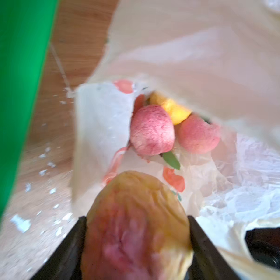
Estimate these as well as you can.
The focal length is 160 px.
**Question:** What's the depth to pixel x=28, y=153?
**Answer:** 0.161 m.

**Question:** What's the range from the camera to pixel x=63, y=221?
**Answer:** 0.183 m.

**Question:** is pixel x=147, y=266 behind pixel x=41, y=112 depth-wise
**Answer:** No.

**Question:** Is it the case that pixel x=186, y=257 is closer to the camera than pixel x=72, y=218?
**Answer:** Yes.

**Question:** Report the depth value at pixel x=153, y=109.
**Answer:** 0.204 m.

